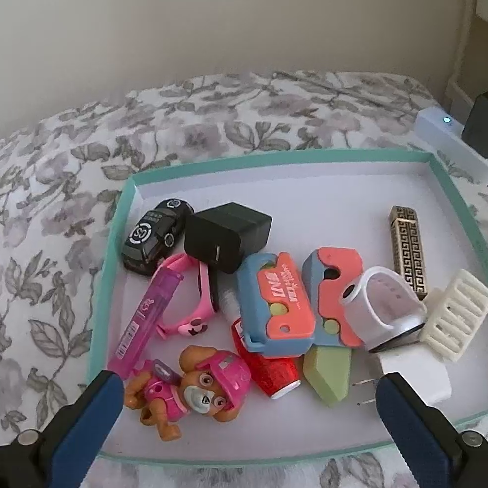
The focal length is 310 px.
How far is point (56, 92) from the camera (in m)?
0.423
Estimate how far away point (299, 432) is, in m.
0.168
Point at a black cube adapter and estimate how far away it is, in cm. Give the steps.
Pixel: (221, 235)
Edge pixels: (186, 220), (260, 249)
Span in the image = sqrt((260 - 186)^2 + (249 - 220)^2) = 79 px
Physical span: about 5.2 cm
Distance = focal length * physical span / span in the image = 310 * 5.2 / 79 = 20.4 cm
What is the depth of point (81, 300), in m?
0.232
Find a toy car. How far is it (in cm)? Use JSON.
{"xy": [155, 235], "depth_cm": 21.8}
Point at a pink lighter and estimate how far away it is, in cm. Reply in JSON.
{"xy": [141, 327], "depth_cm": 18.5}
